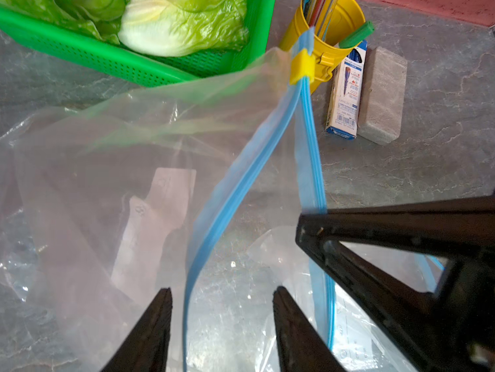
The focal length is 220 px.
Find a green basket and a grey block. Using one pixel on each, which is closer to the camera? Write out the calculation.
Green basket: at (103, 56), depth ~ 23.0 cm
Grey block: at (385, 66), depth ~ 39.1 cm
Depths: 23.0 < 39.1
Closer: green basket
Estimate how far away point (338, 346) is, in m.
0.30
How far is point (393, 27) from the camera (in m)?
0.47
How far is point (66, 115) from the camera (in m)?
0.30
